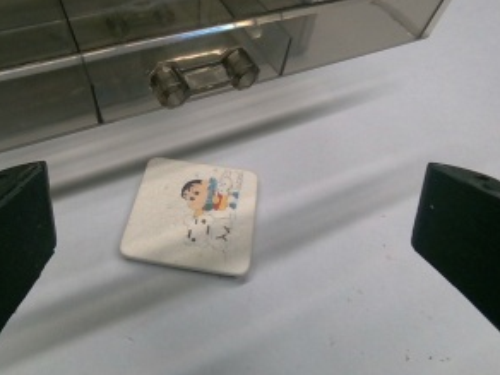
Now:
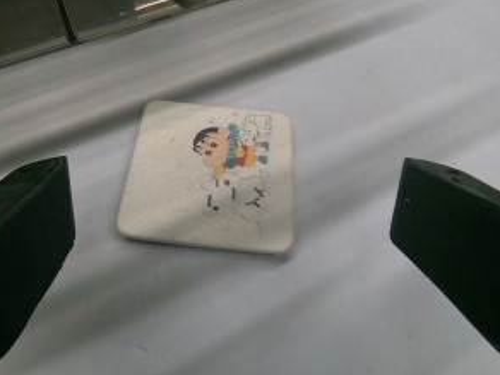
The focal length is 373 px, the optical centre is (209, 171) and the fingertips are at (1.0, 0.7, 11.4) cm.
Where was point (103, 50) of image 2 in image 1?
[121, 123]
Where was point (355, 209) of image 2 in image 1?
[300, 246]
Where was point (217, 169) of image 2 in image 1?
[197, 211]
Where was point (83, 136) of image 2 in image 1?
[99, 181]
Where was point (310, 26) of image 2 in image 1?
[284, 103]
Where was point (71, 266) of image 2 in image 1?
[82, 276]
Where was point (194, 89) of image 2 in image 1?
[187, 150]
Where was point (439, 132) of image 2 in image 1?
[373, 191]
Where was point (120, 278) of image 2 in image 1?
[119, 287]
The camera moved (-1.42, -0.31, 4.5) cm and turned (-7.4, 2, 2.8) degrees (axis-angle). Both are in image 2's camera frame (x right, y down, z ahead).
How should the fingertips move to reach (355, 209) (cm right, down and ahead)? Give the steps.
Same point in image 1: (300, 246)
Lens distortion: small
Corrected for the turn = (300, 246) rotated by (7.4, -2, -2.8) degrees = (287, 192)
Disparity in x = 287 - 355 = -68 px
Pixels from centre = 287 - 209 = 78 px
Depth = (focal length · move right - pixels from centre · move ahead) / disparity = (373 · (-1.42) - 78 · 4.5) / (-68) = (-529.66 - 351) / (-68) = -880.66 / (-68) = 13.0 cm
Right of the camera = (x - centre x) · depth / focal length = (355 - 209) · 13.0 / 373 = 5.1 cm
Down from the camera = (y - centre y) · depth / focal length = (209 - 171) · 13.0 / 373 = 1.3 cm
Offset = (right, down, depth) - fingertips = (5.1, 1.3, 13.0) - (1.0, 0.7, 11.4) = (4.1, 0.6, 1.6) cm
Between the fingers? maybe
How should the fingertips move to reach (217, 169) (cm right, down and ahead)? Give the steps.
Same point in image 1: (197, 211)
Lens distortion: small
Corrected for the turn = (197, 211) rotated by (7.4, -2, -2.8) degrees = (185, 164)
Disparity in x = 185 - 217 = -32 px
Pixels from centre = 185 - 209 = -24 px
Depth = (focal length · move right - pixels from centre · move ahead) / disparity = (373 · (-1.42) - (-24) · 4.5) / (-32) = (-529.66 - (-108)) / (-32) = -421.66 / (-32) = 13.2 cm
Right of the camera = (x - centre x) · depth / focal length = (217 - 209) · 13.2 / 373 = 0.3 cm
Down from the camera = (y - centre y) · depth / focal length = (169 - 171) · 13.2 / 373 = -0.1 cm
Offset = (right, down, depth) - fingertips = (0.3, -0.1, 13.2) - (1.0, 0.7, 11.4) = (-0.7, -0.8, 1.8) cm
Between the fingers? no
